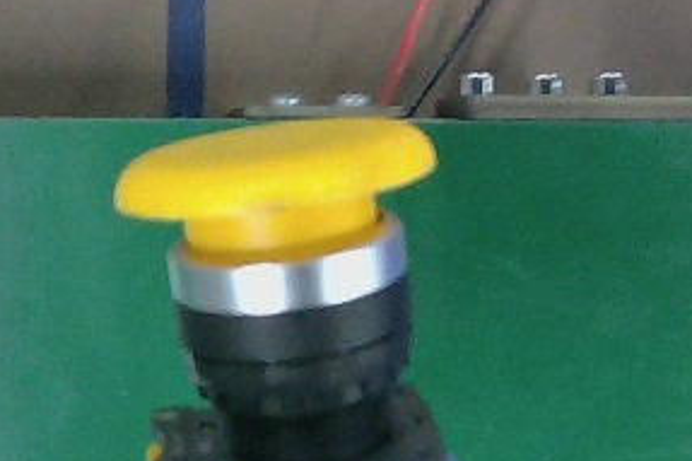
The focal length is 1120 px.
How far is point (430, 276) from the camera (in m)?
0.257
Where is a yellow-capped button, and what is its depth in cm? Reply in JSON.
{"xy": [276, 189], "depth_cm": 14.0}
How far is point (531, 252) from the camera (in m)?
0.258
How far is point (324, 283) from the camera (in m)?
0.140
